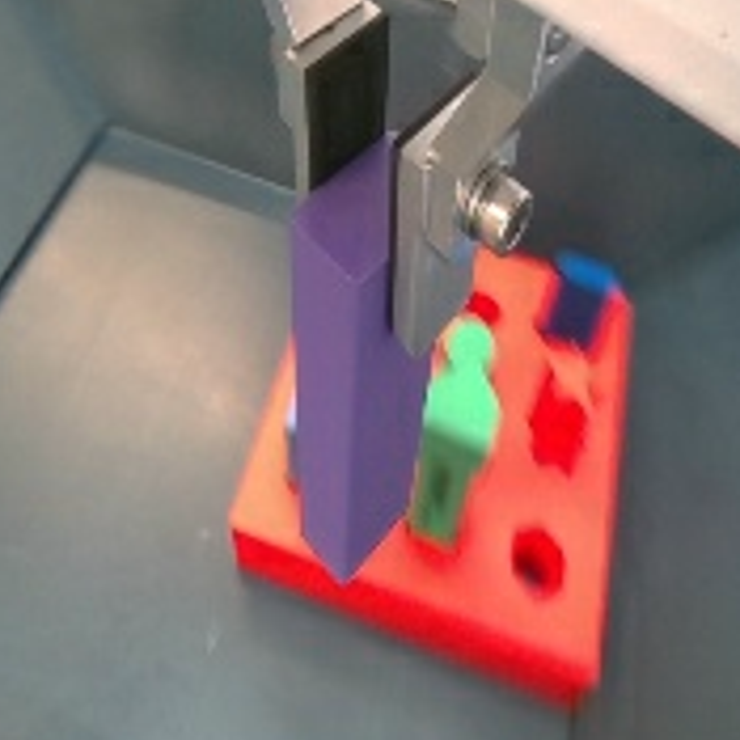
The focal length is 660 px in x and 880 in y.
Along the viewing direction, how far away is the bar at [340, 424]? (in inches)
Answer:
approximately 6.4in
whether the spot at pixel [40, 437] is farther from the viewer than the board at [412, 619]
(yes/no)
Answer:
yes
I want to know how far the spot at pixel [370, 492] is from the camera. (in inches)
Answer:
approximately 7.4in
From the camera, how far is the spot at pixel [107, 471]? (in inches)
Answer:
approximately 18.6in
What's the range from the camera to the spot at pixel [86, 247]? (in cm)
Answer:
approximately 56.5cm
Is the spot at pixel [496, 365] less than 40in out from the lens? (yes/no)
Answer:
yes
